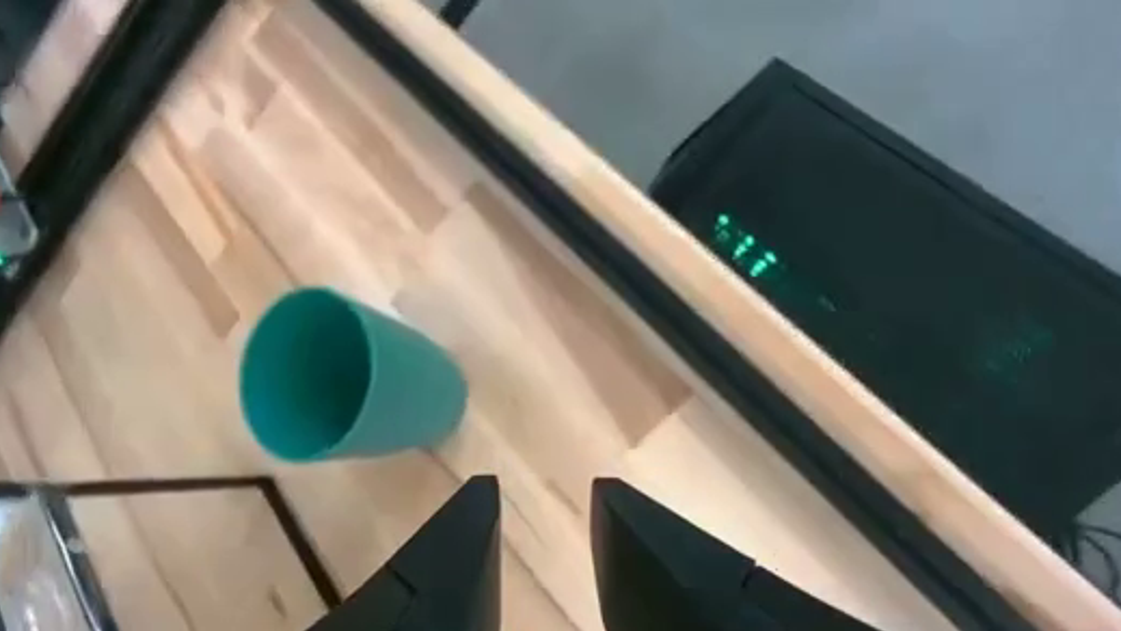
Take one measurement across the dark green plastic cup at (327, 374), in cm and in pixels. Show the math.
Actual span: about 11.0 cm
Opposite edges: (240, 374), (461, 374)
Apparent span = 461 - 240 = 221 px
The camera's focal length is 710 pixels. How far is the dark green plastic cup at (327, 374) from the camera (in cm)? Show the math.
Depth = focal length * actual span / apparent span = 710 * 11.0 / 221 = 35.3 cm
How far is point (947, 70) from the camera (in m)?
1.03
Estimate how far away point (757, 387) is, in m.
0.30
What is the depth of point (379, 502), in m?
0.41
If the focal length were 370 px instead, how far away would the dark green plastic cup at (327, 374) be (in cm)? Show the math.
Depth = focal length * actual span / apparent span = 370 * 11.0 / 221 = 18.4 cm
